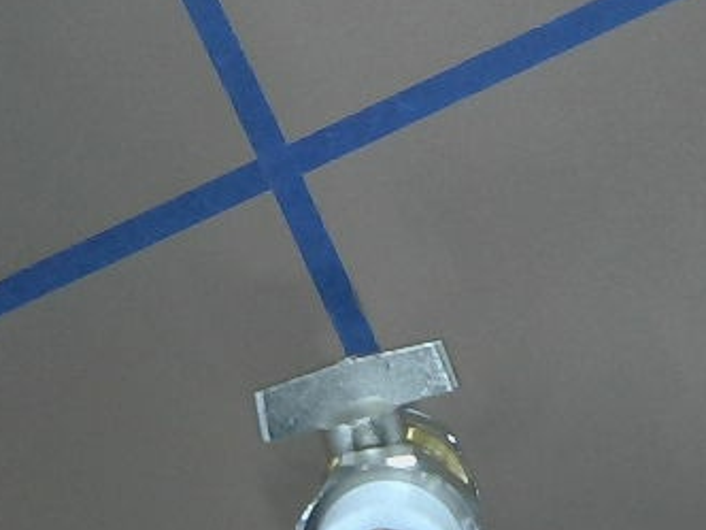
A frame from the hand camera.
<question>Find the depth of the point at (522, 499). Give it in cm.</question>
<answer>29.1 centimetres.</answer>
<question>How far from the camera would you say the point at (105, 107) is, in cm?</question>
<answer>I'd say 29.2 centimetres.</answer>
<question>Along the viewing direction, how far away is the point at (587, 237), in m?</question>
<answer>Around 0.285 metres.</answer>
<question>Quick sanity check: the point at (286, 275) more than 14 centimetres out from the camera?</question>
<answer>yes</answer>
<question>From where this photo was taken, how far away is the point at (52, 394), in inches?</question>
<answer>11.8 inches, roughly.</answer>
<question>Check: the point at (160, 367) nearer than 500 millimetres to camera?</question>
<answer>yes</answer>
